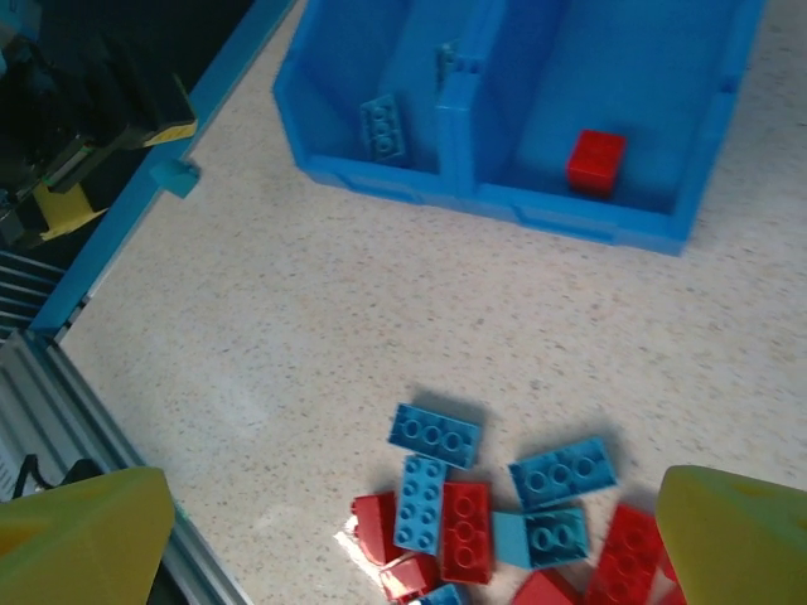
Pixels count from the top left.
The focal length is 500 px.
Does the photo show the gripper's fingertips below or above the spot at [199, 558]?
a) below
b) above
b) above

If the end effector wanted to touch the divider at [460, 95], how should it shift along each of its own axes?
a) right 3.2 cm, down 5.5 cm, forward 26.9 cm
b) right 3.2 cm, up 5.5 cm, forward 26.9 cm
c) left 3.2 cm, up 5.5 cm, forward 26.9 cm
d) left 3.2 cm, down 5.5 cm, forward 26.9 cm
b) right 3.2 cm, up 5.5 cm, forward 26.9 cm

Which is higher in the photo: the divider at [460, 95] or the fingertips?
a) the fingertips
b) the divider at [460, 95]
b) the divider at [460, 95]

